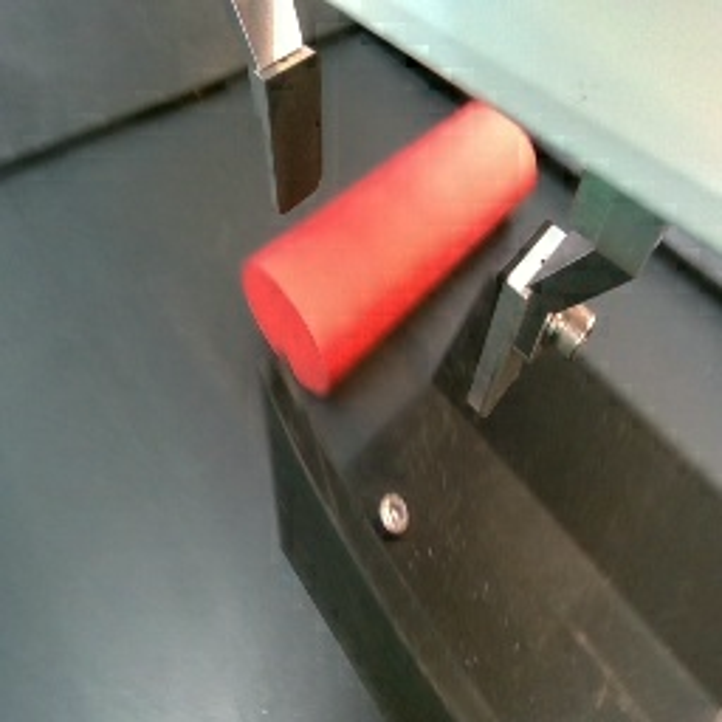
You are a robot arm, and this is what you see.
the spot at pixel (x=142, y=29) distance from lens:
0.25 m
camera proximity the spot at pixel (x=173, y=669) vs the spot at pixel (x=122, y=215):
The spot at pixel (x=173, y=669)
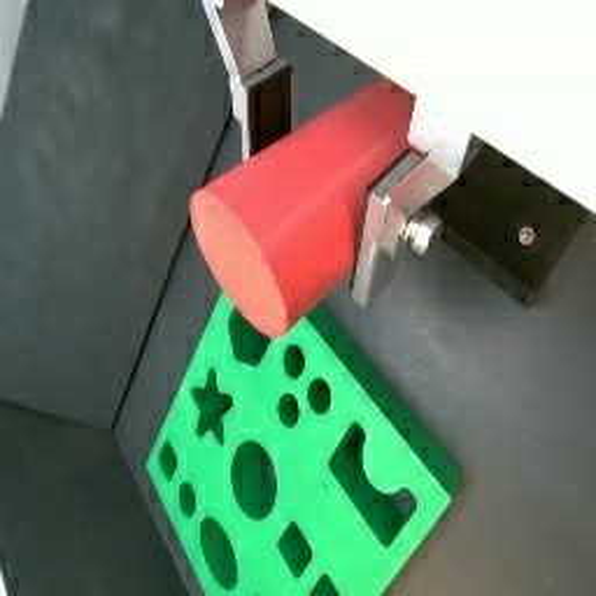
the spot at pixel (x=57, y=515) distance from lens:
0.43 m
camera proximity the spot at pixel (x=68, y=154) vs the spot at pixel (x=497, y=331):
The spot at pixel (x=497, y=331)
